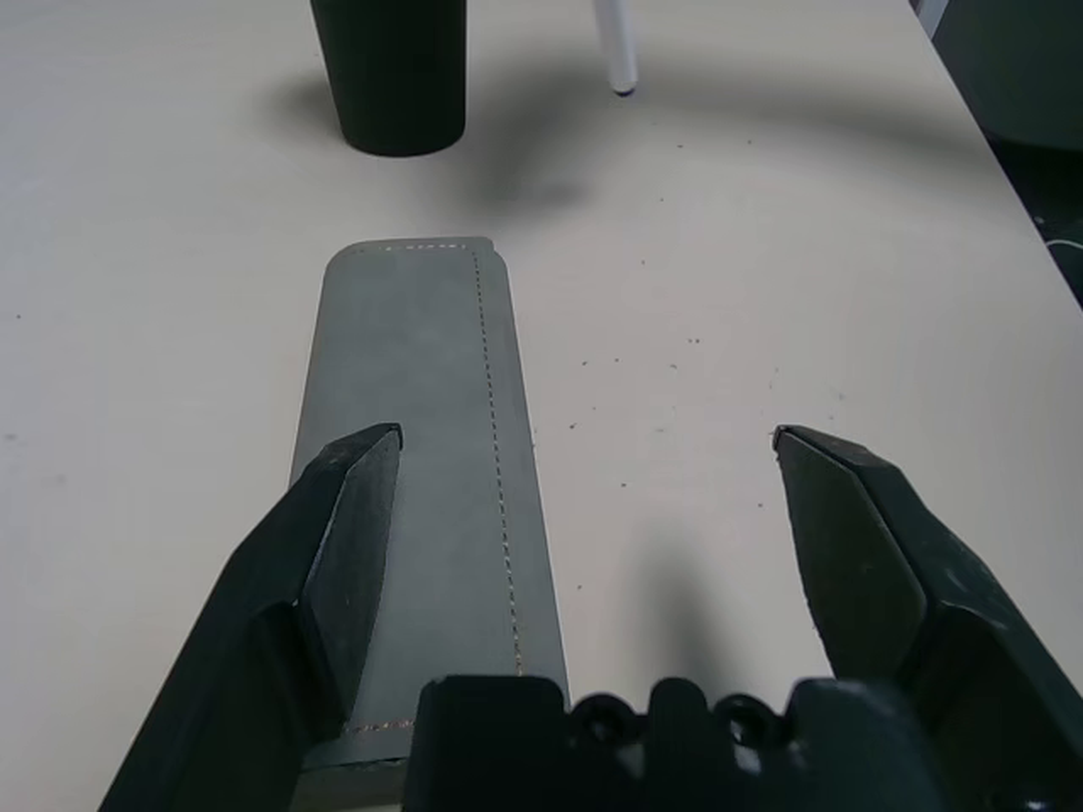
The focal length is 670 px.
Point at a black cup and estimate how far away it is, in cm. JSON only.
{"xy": [401, 76], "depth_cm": 28.2}
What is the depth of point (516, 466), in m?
0.157
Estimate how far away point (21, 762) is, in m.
0.129
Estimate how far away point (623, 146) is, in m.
0.323
